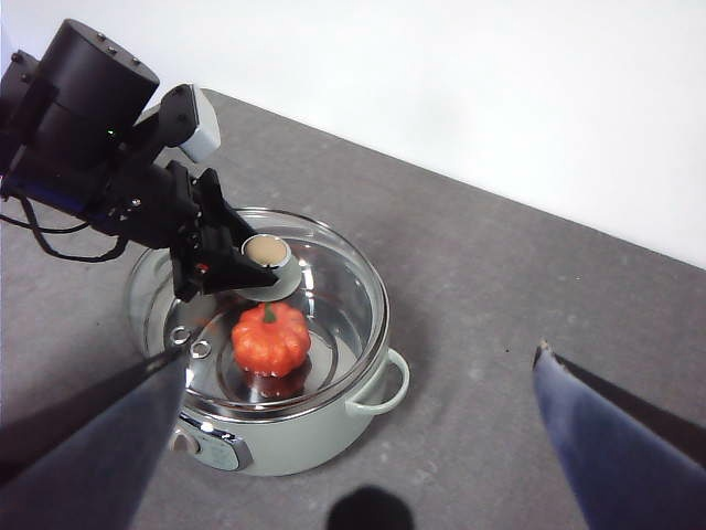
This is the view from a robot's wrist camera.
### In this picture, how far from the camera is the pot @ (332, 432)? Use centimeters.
45.9 cm

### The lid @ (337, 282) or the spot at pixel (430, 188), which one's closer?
The lid @ (337, 282)

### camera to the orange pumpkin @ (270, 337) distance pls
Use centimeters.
50.4 cm

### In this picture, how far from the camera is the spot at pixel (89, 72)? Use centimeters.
30.6 cm

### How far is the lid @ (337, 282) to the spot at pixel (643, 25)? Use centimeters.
46.3 cm

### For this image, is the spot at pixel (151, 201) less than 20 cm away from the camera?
No

